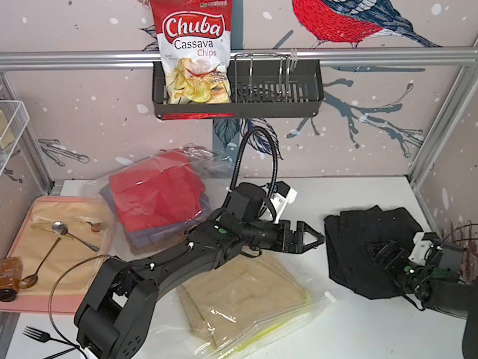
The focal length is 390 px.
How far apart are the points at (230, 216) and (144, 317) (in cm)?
27.7
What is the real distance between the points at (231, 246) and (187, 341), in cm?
32.6
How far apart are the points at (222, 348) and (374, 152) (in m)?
0.81
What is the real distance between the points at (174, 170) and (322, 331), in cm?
57.0
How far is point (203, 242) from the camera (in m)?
0.66
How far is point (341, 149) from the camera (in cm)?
122.3
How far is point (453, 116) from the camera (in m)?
1.06
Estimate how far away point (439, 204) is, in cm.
115.6
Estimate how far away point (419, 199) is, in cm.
123.9
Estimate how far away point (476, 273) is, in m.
1.00
